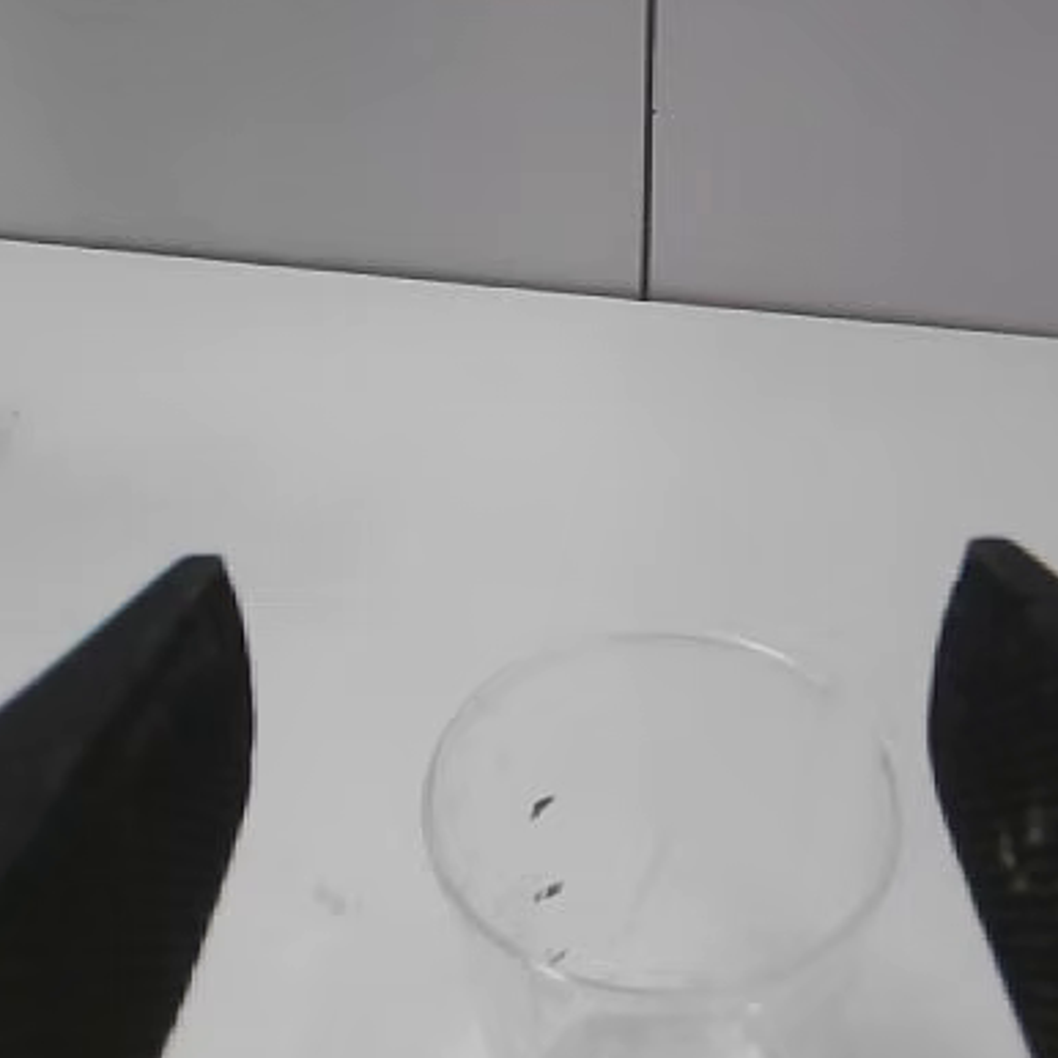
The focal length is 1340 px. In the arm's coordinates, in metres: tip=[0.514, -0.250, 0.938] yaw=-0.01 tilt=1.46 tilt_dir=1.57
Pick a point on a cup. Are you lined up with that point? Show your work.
Cup: at (661, 829)
Spot straight below the gripper: below the image
Error right in the image ≈ 0.010 m
Error up in the image ≈ 0.119 m
Image right, in the arm's axes = (cos(yaw), sin(yaw)) = (cos(-0.01), sin(-0.01)) = (1.000, -0.010)
Image up, in the arm's axes = (-sin(yaw), cos(yaw)) = (0.010, 1.000)
Move = error right × image right + error up × image up = 0.010 × (1.000, -0.010) + 0.119 × (0.010, 1.000) = (0.011, 0.119) m
Target = tip + move = (0.514, -0.250) + (0.011, 0.119) = (0.525, -0.131) m
Distance to move = √(0.011² + 0.119²) = 0.120 m
Lined up (within 0.02 m)? 0.120 ≥ 0.02, so no
